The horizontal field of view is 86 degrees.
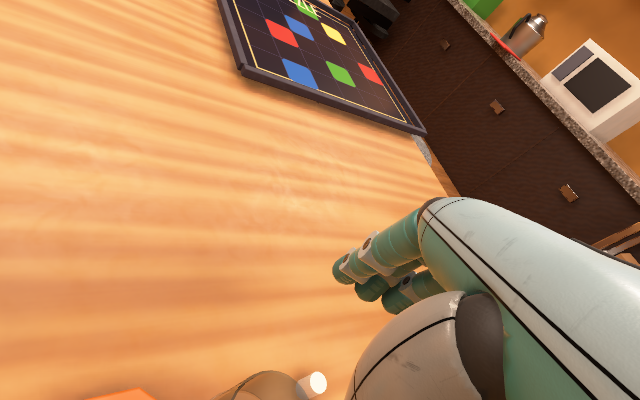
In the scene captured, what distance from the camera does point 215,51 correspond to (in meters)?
0.66

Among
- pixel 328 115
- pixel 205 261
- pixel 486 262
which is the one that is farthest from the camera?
pixel 328 115

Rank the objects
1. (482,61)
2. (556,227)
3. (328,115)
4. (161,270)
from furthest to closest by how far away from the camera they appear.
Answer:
(482,61) → (556,227) → (328,115) → (161,270)

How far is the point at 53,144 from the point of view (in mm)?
365

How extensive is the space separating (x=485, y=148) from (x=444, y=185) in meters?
0.44

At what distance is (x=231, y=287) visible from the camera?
1.258 feet

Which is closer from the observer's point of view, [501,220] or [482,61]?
[501,220]

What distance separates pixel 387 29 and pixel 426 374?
153.97 inches

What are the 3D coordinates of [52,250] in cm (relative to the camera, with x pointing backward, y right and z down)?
(-30.6, -23.8, 4.5)

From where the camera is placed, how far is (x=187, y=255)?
1.235ft

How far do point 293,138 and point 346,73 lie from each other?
413mm

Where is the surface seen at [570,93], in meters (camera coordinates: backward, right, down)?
(-2.529, 1.838, -0.781)

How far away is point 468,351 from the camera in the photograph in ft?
0.25

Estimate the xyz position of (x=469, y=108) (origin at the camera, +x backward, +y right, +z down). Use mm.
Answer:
(-2981, 1293, -791)

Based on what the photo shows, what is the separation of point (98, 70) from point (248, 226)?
291 mm

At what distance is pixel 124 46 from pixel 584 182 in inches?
107.38

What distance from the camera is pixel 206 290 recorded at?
1.198 ft

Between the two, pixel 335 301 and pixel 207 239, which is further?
pixel 335 301

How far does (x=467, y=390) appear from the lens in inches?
2.93

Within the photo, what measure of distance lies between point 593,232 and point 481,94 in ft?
4.44

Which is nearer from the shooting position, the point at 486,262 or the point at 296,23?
the point at 486,262

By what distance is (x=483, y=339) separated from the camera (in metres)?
0.07

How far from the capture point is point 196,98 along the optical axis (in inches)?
21.36
